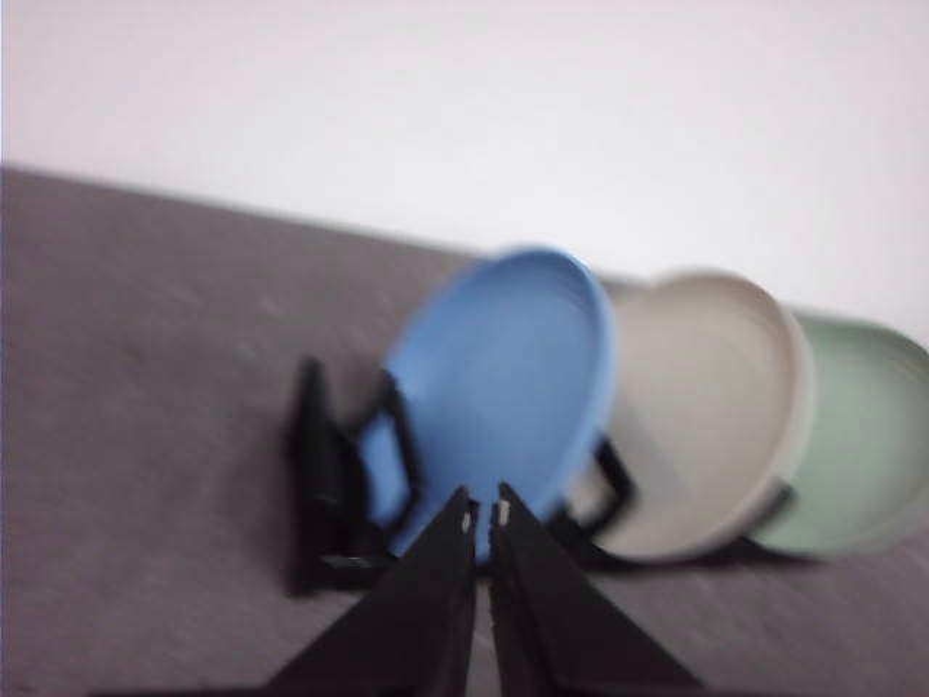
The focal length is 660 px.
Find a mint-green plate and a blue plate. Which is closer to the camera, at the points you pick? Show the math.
Mint-green plate: pixel (862, 437), depth ≈ 50.4 cm
Blue plate: pixel (507, 384), depth ≈ 40.8 cm
Comparison: 40.8 < 50.4
Answer: blue plate
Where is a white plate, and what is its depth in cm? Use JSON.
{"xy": [711, 413], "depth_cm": 44.2}
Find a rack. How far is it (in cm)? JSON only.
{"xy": [327, 478], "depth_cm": 37.1}
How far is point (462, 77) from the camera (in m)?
0.70
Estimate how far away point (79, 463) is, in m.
0.38
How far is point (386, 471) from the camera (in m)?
0.43
